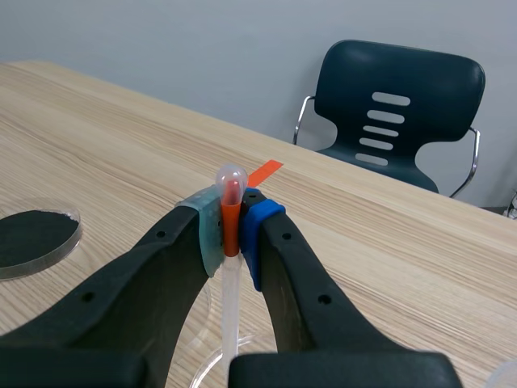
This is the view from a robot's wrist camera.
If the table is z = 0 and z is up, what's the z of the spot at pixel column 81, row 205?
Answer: 0cm
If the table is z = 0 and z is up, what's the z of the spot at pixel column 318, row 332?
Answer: 15cm
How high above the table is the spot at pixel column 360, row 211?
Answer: 0cm
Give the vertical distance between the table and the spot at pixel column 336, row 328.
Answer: 15cm
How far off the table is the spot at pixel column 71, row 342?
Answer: 15cm
